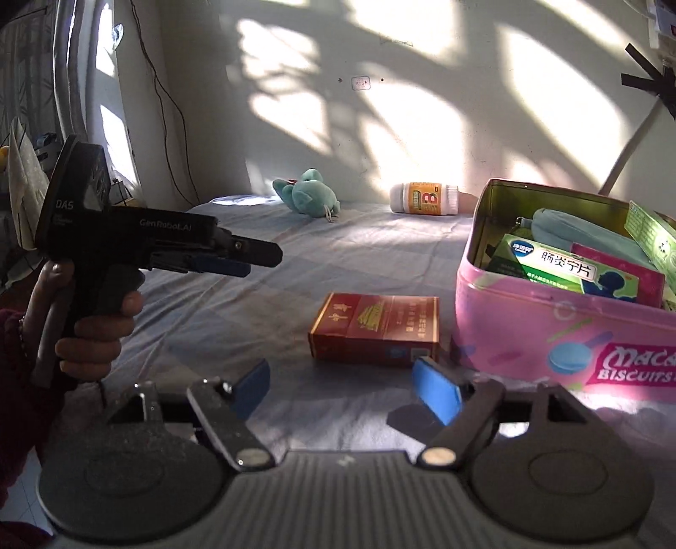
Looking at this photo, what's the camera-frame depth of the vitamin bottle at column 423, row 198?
About 0.45m.

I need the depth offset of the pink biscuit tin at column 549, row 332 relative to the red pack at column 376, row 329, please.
About -0.05m.

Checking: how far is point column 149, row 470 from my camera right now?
About 0.04m.

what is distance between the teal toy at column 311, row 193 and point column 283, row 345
About 0.29m.

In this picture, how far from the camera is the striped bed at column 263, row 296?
About 0.31m.

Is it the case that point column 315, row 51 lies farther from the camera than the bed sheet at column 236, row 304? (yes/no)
Yes.

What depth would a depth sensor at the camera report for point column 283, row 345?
About 0.24m.

